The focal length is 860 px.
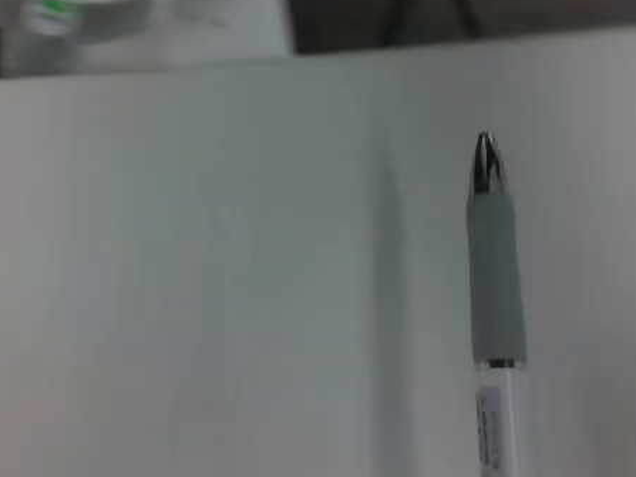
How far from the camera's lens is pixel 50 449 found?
205 millimetres

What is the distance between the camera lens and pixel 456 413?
245 millimetres

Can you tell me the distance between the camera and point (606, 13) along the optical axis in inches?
50.23

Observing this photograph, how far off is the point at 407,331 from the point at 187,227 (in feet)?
0.225

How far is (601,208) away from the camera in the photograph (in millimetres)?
274

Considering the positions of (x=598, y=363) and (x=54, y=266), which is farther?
(x=598, y=363)

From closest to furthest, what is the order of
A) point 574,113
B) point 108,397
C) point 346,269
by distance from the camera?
1. point 108,397
2. point 346,269
3. point 574,113

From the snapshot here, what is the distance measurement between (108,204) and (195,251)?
1.00 inches

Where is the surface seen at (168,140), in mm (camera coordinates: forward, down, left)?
(228, -26, 40)

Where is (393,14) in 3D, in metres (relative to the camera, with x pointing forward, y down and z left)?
(1.142, -0.297, -0.100)

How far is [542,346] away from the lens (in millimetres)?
258

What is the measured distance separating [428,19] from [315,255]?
0.981m

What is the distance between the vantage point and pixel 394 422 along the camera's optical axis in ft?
0.779

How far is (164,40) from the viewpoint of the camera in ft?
2.307

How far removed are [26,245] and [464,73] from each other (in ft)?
0.456

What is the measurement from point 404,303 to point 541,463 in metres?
0.061

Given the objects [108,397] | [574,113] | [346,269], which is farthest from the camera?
[574,113]

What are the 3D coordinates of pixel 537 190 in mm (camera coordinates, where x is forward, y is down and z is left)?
(267, -15, -67)

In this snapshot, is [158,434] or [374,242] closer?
[158,434]

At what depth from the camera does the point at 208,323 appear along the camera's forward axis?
8.80 inches

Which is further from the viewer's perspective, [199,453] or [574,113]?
[574,113]

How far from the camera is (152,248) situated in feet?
0.728

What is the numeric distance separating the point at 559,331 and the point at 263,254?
3.72 inches
